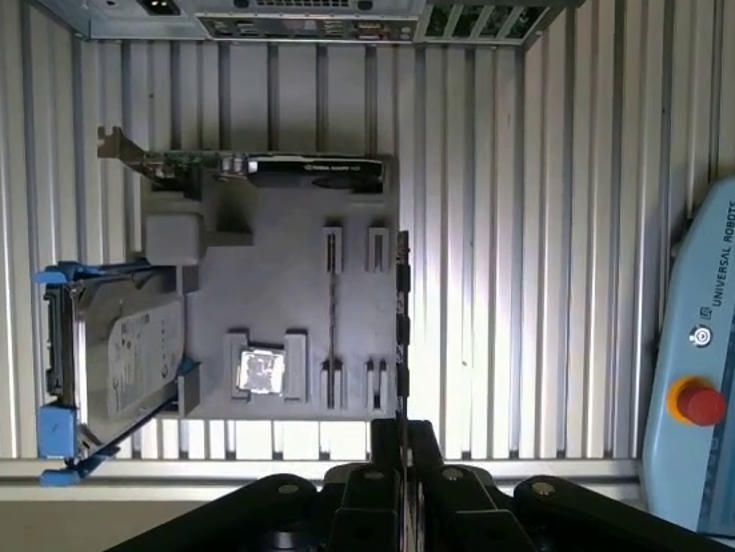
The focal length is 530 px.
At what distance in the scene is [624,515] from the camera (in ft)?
0.33

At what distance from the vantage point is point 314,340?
424 mm

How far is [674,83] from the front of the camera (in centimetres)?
41.9

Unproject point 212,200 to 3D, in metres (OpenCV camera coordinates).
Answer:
(-0.122, -0.059, 0.414)

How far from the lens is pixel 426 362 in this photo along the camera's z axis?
43.4 centimetres

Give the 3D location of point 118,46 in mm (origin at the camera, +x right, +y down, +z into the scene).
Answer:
(-198, -182, 412)

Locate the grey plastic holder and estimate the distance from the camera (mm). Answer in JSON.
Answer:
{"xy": [286, 283], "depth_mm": 420}

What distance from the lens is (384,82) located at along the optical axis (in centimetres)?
41.5

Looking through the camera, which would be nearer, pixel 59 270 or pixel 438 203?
pixel 59 270

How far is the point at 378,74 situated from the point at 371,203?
4.04 inches

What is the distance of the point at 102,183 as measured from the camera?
420mm

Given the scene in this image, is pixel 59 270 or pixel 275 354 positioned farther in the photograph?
pixel 275 354

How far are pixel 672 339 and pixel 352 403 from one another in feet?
0.82

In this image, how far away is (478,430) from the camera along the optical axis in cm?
44.0

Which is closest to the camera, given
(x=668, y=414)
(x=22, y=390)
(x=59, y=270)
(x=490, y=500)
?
(x=490, y=500)

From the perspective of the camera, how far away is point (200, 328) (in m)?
0.42

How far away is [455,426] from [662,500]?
167 mm

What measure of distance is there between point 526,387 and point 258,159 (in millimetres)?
280
